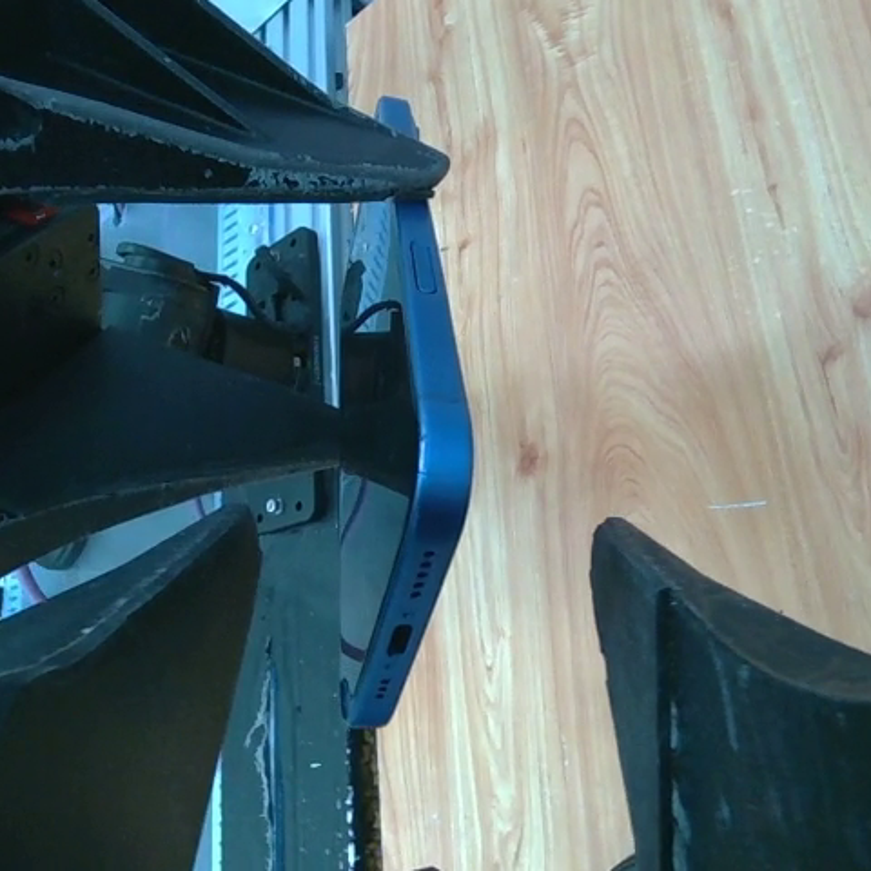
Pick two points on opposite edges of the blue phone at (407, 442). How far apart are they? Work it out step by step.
True span ≈ 8.9 cm
Edges: (402, 691), (412, 199)
Span in pixels = √((412 - 402)² + (691 - 199)²) = 492 px
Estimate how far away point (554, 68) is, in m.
0.409
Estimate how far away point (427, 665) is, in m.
0.397
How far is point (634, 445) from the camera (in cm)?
34.0
